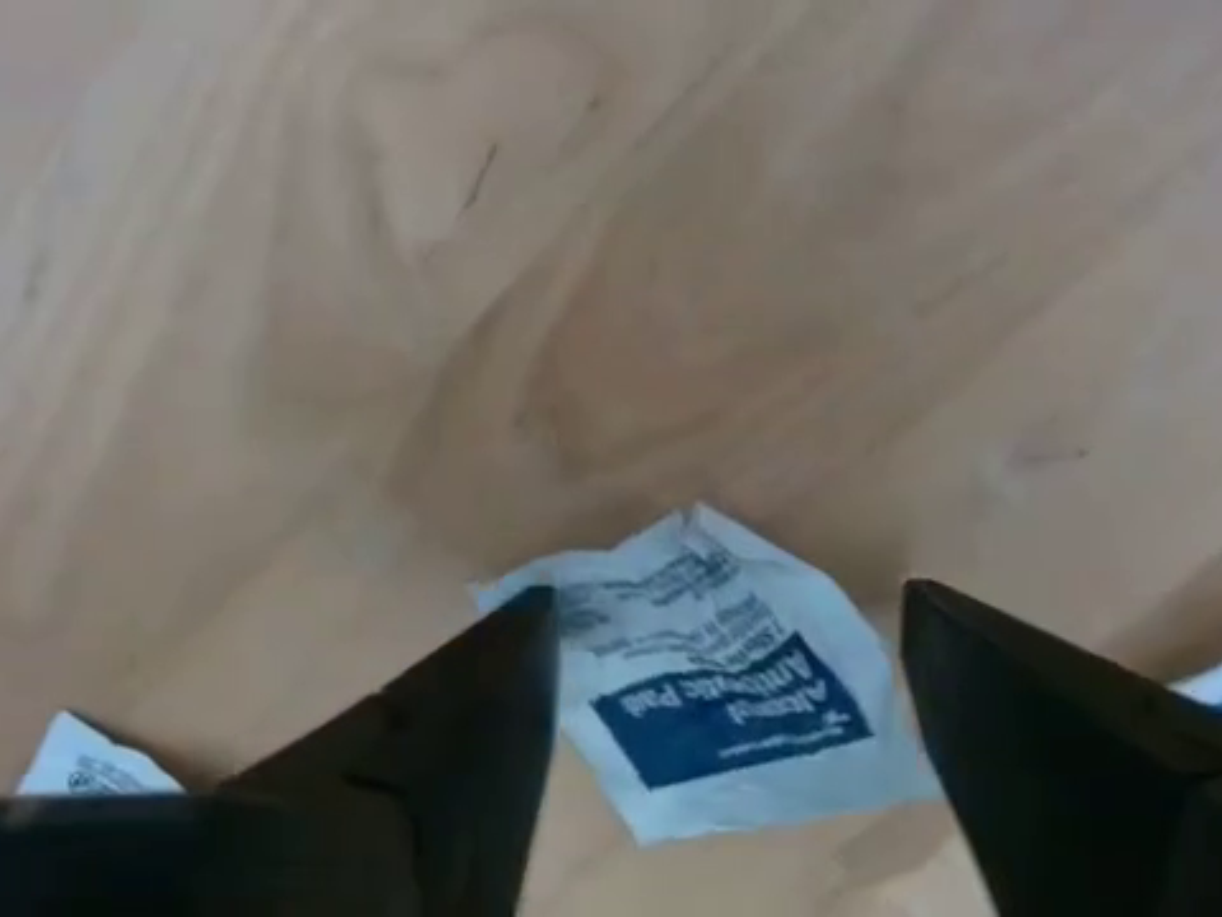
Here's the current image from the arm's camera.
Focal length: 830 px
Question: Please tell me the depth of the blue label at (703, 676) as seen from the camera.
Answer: ~4.4 in

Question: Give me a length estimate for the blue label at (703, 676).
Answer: ~1.2 in

